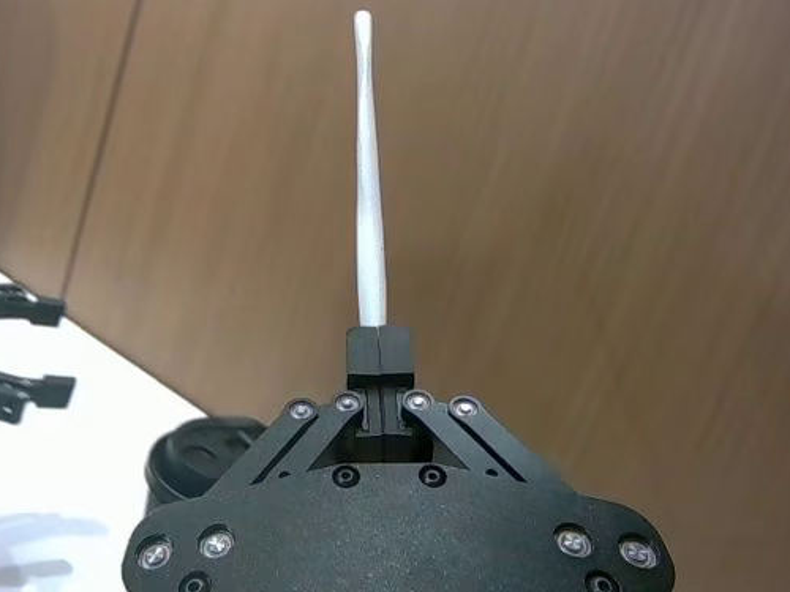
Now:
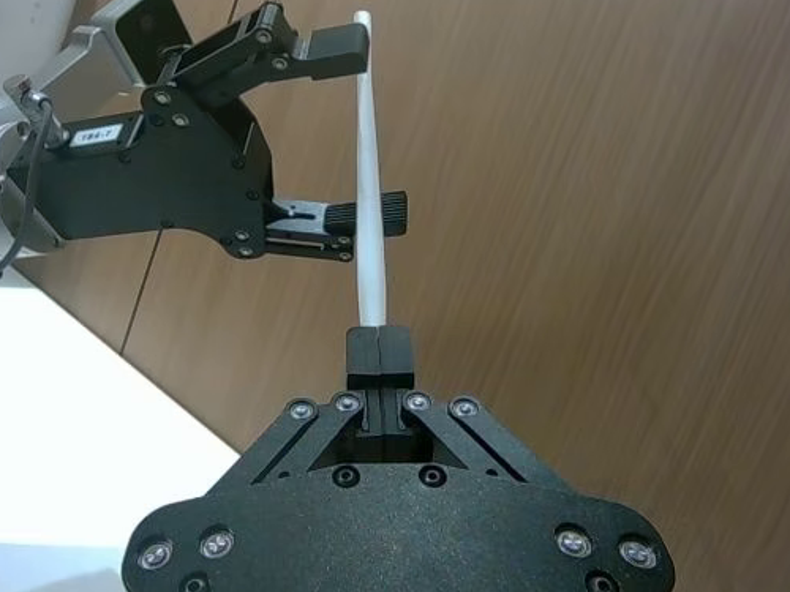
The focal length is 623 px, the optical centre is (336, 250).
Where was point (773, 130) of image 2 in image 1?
[711, 37]
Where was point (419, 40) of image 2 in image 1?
out of view
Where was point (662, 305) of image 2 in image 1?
[606, 218]
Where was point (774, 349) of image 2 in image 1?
[712, 255]
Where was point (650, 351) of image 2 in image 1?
[594, 264]
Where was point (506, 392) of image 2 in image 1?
[455, 314]
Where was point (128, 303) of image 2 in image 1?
[65, 253]
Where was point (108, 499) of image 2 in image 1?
[55, 449]
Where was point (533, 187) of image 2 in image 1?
[476, 106]
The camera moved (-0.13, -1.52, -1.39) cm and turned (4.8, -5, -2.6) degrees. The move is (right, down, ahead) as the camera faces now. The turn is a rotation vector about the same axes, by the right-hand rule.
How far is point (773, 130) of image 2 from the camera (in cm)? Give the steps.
Match in image 1: (711, 37)
Lens distortion: small
With the camera's turn undone = (711, 37) rotated by (-4.8, 5, 2.6) degrees = (788, 102)
Parallax in y = 102 - 130 = -28 px
Pixels from centre = 102 - 250 = -148 px
Depth = (focal length * move down - pixels from centre * move ahead) / parallax = (623 * (-1.52) - (-148) * (-1.39)) / (-28) = (-946.96 - 205.72) / (-28) = -1152.68 / (-28) = 41.2 cm
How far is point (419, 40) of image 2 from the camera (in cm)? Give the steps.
Match in image 1: out of view, so can't triangulate
Depth by eye ≈ 60.2 cm
